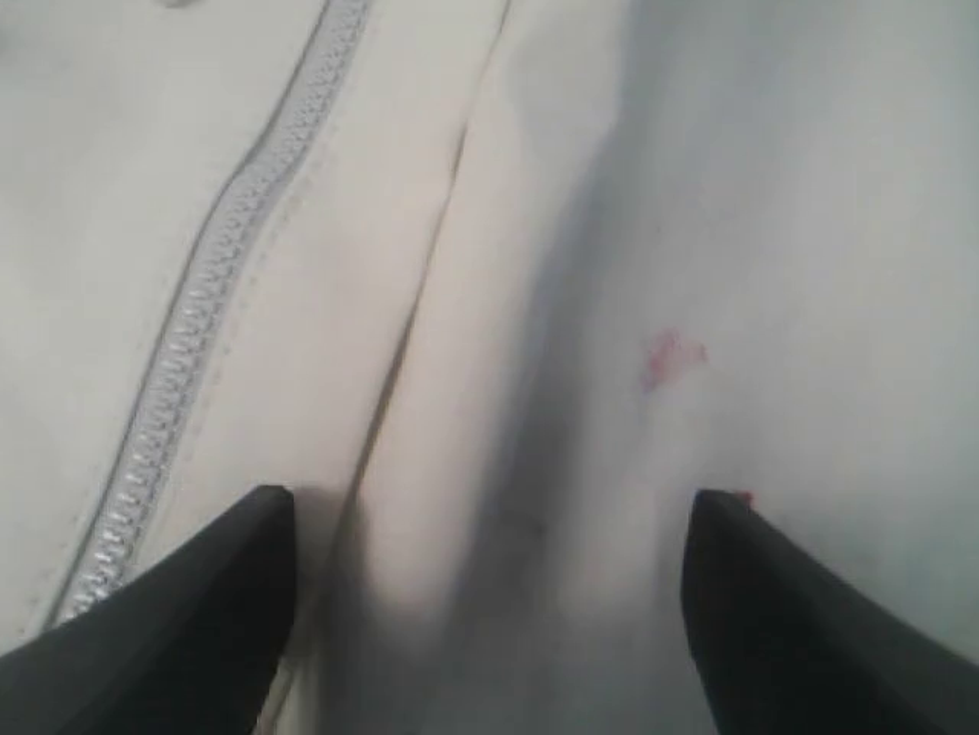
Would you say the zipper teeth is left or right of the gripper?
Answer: left
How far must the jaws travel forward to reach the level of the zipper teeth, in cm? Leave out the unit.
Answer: 0.8
